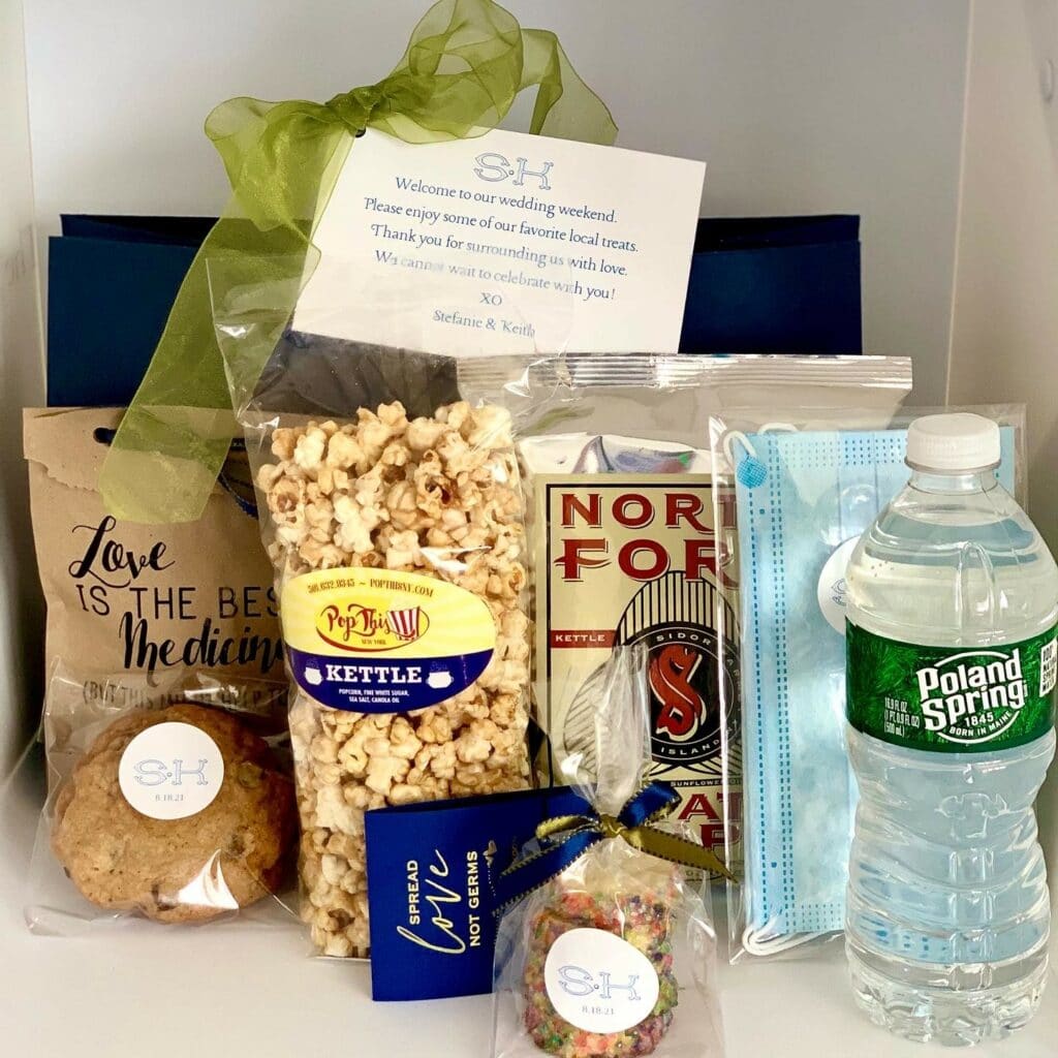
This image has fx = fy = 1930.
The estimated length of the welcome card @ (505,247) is 13 cm.
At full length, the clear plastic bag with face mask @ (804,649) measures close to 19 cm.
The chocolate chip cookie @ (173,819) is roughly 8 cm across.
